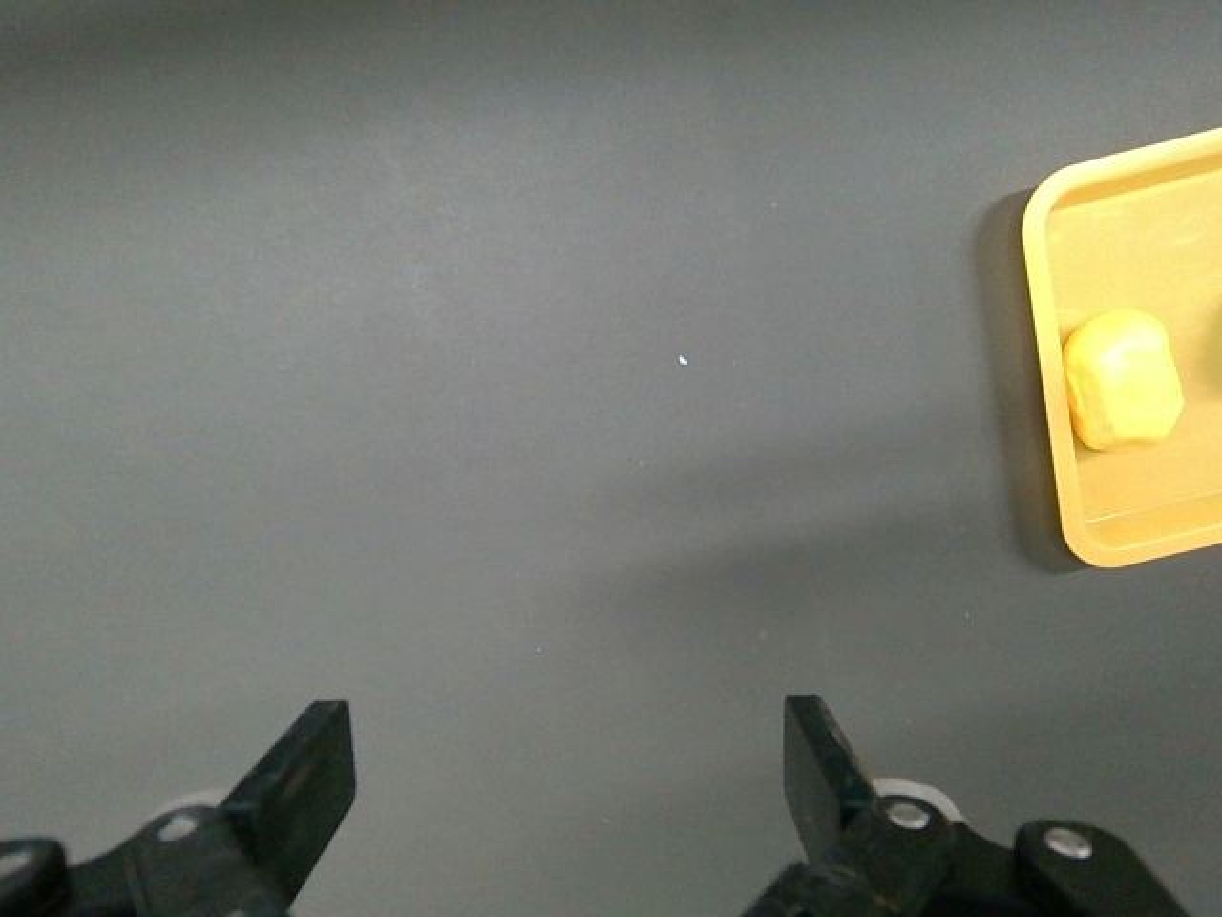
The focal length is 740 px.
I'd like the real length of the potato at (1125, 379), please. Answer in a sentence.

Measured end to end, the potato at (1125, 379) is approximately 8.4cm.

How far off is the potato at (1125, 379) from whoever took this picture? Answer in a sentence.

The depth of the potato at (1125, 379) is 44.5cm.

